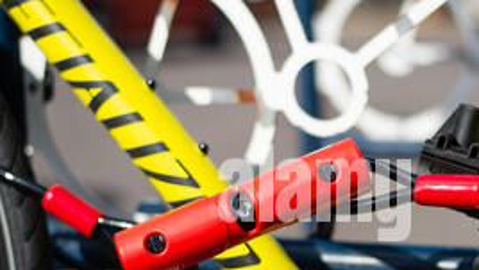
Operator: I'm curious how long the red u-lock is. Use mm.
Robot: 177 mm.
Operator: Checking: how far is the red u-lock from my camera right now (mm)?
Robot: 872 mm.
